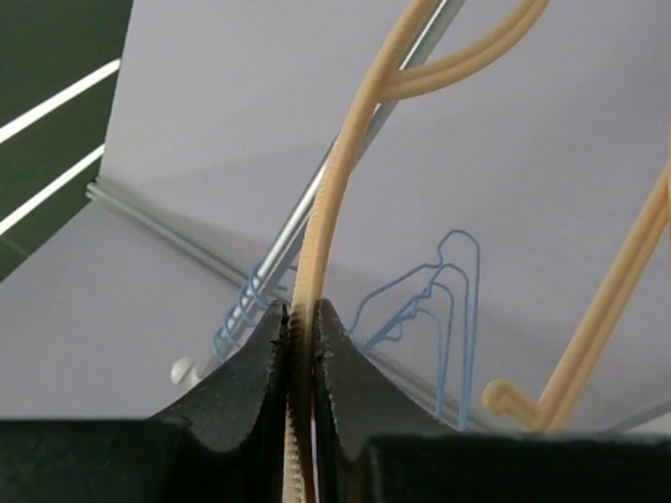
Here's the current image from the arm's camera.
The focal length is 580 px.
Say the depth of the spot at pixel <583, 34>. Give it in millimeters. Return JSON.
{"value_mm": 588}
Say the depth of the spot at pixel <227, 196>. Give it in millimeters. Return JSON.
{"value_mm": 908}
Say the depth of the spot at pixel <31, 237>. Give it in millimeters. Return JSON.
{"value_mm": 2070}
Say the depth of the spot at pixel <156, 294>. Give it in millimeters. Return JSON.
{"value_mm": 940}
Say the depth of the spot at pixel <311, 143>. Give it in millimeters. Return JSON.
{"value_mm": 788}
Say the depth of the spot at pixel <617, 243>. Give it in millimeters. Return JSON.
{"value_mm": 734}
